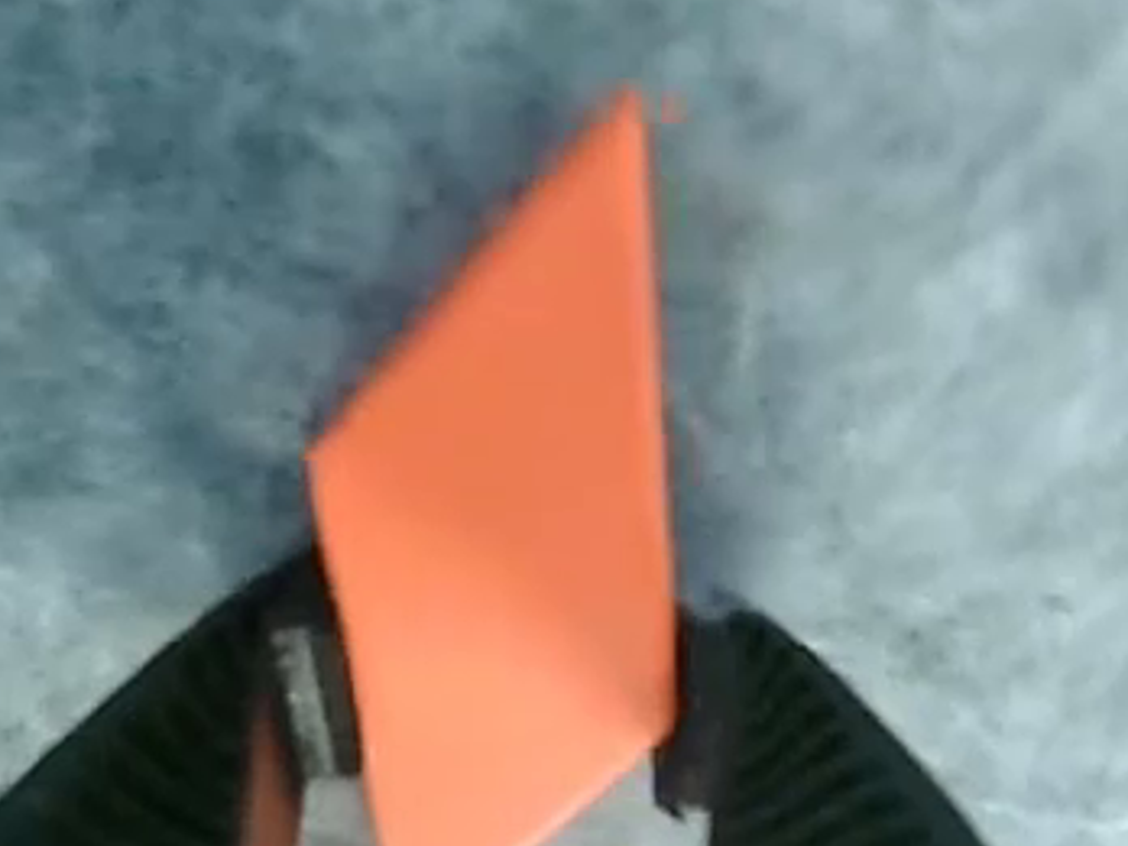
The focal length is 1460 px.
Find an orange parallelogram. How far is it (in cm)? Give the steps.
Position in the image: (500, 529)
Endpoints: (316, 529), (669, 508)
Apparent size = sqrt((669 - 316)**2 + (529 - 508)**2) = 354 px
Real size ~ 2.3 cm
Distance = focal length * real size / apparent size = 1460 * 2.3 / 354 = 9.5 cm
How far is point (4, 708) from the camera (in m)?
0.113
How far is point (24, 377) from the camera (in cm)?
10.1
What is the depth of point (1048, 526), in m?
0.103
